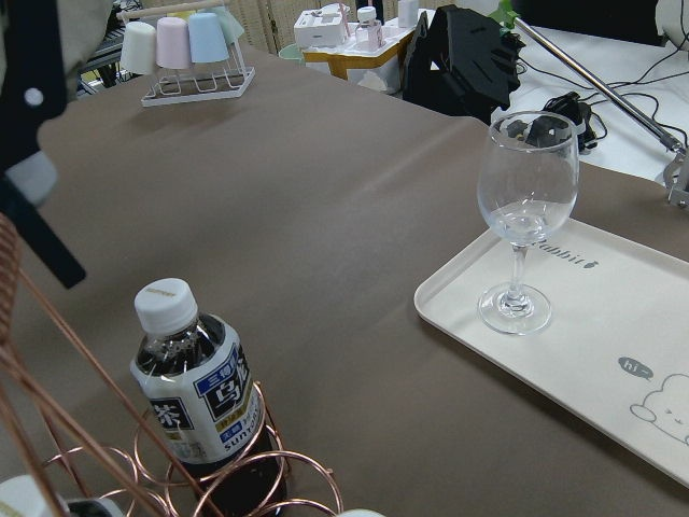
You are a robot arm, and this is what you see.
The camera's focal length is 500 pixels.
Is the surface at (473, 453) at less than 20 centimetres from the camera? Answer in JSON. Answer: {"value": false}
In this image, is the surface at (108, 207) over 50 centimetres away from the camera? Answer in JSON. Answer: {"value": true}
Which is farther away in this picture, the surface at (403, 215) or the surface at (598, 108)? Answer in JSON. Answer: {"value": "surface at (598, 108)"}
Range to the surface at (30, 233) in centimetres? Round it. Answer in JSON. Answer: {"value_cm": 14}
The surface at (598, 108) from the surface at (618, 200), distance in centimetres? Round it. Answer in JSON. Answer: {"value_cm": 48}
Looking at this photo, what's the depth of the surface at (74, 225) in centimetres? Round it. Answer in JSON. Answer: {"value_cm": 75}
Tell me how far into the scene the surface at (618, 200) sits, measured from the camera. In centimetres, please. Round it. Answer in JSON. Answer: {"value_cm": 60}
Could you tell me how far apart the surface at (30, 233) and the surface at (403, 215) really are in centimetres? Round it. Answer in JSON. Answer: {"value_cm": 53}
